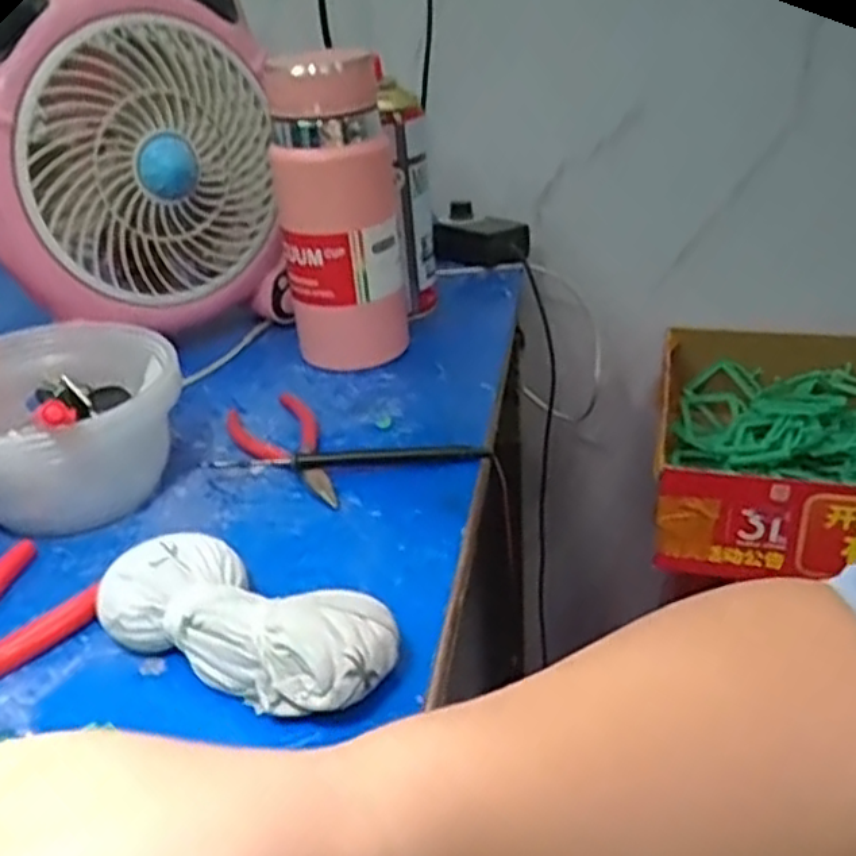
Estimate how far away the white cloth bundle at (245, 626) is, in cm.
37.5
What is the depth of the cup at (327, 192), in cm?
60.0
